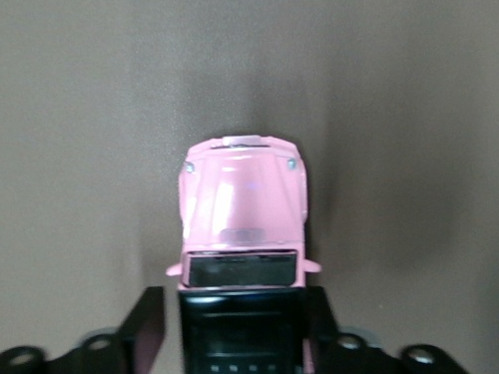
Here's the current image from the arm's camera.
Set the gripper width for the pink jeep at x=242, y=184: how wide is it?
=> 1.8 inches
